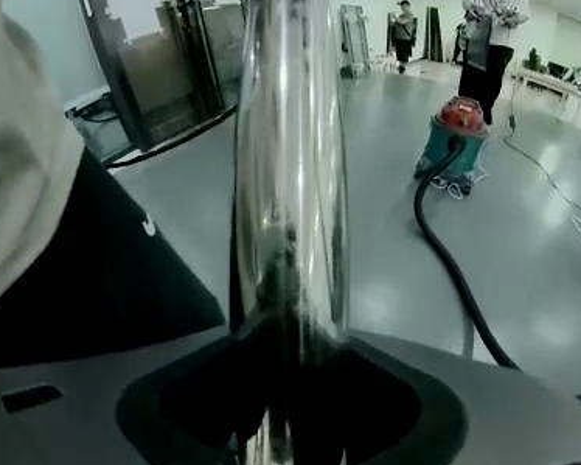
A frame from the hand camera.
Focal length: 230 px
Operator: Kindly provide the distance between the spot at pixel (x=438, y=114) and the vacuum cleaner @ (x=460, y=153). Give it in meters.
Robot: about 0.261 meters
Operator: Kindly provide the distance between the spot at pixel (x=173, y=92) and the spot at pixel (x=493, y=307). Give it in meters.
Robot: about 2.797 meters
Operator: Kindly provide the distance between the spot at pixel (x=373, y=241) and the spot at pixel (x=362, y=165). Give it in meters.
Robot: about 0.635 meters
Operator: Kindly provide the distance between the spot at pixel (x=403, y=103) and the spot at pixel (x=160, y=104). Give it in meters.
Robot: about 2.519 meters
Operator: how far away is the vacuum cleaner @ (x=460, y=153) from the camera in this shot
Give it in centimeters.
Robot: about 98.4 centimeters
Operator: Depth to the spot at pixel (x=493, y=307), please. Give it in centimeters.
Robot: about 72.3 centimeters
